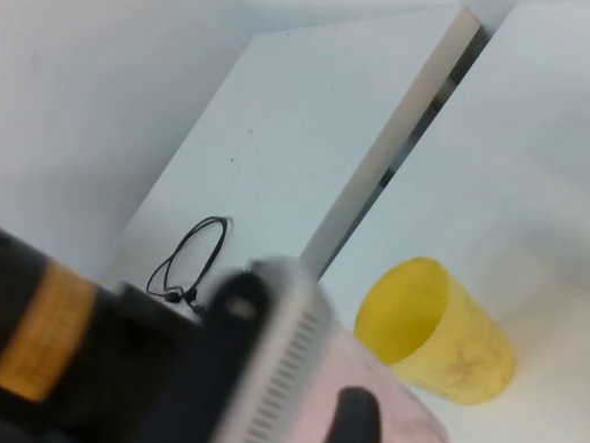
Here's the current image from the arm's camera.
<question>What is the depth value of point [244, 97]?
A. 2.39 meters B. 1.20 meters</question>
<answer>B</answer>
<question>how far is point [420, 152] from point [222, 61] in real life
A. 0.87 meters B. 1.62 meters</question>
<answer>A</answer>
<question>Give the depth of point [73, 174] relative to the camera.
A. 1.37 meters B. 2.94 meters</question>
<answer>A</answer>
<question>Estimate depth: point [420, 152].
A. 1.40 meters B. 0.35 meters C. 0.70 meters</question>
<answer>C</answer>
